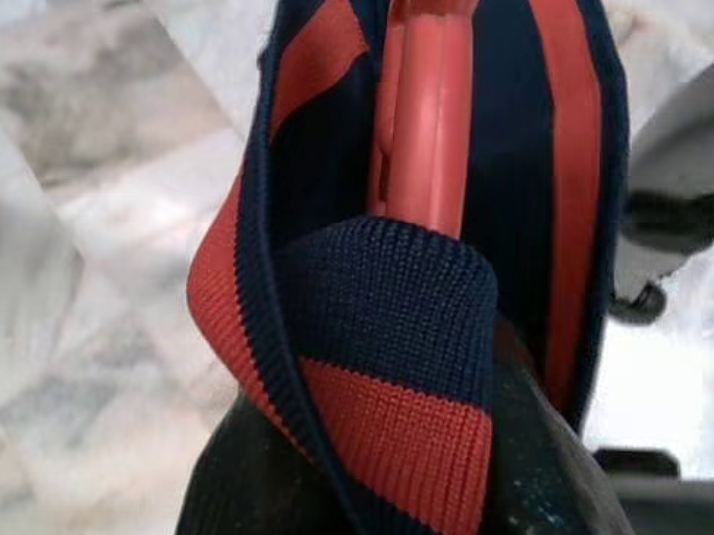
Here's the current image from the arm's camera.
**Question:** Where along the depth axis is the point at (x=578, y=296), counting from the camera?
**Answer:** approximately 89 millimeters

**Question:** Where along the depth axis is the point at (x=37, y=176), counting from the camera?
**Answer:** approximately 911 millimeters

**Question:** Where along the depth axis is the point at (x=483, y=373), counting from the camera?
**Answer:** approximately 60 millimeters

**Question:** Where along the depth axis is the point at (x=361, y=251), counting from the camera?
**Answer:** approximately 63 millimeters

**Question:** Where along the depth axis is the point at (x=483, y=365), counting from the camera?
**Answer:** approximately 61 millimeters

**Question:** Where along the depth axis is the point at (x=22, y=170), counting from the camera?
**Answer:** approximately 915 millimeters

